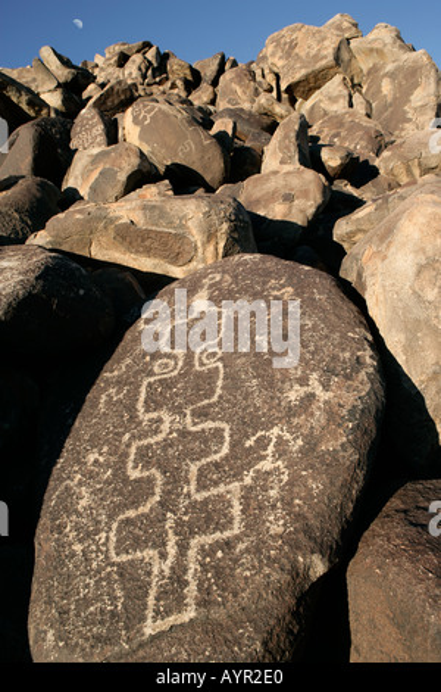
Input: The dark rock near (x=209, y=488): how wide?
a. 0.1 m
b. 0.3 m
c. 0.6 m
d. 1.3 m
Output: c. 0.6 m
